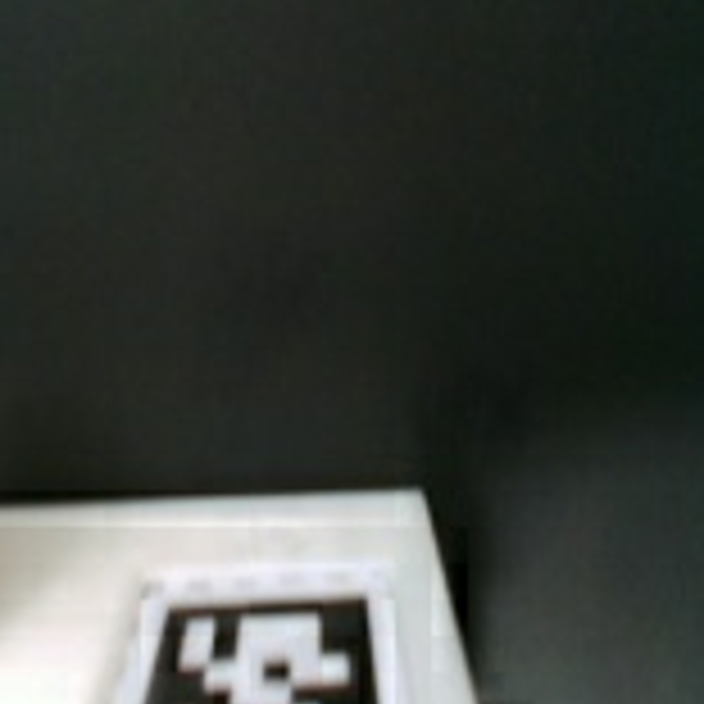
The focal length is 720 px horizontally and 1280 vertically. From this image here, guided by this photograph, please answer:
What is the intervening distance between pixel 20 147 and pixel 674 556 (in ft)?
0.318

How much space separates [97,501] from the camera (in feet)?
0.334

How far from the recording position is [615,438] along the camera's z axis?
10.3cm

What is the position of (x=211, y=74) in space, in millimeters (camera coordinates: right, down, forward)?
(-18, -20, 93)

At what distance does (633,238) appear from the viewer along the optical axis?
0.099 metres

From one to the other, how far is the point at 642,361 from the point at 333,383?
43 millimetres

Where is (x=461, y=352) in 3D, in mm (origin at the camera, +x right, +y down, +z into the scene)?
(15, 0, 100)

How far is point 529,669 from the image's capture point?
0.108 metres

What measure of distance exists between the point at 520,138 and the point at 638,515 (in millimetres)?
36

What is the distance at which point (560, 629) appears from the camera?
0.107 meters

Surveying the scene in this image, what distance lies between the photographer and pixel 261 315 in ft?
0.323

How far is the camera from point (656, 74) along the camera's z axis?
96mm

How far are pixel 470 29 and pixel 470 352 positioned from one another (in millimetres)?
24

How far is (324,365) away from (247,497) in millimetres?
16

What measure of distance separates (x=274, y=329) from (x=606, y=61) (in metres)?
0.048

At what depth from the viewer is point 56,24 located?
0.091 metres

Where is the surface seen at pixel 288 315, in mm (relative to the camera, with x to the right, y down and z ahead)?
(-9, -3, 98)

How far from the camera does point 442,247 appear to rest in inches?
3.86
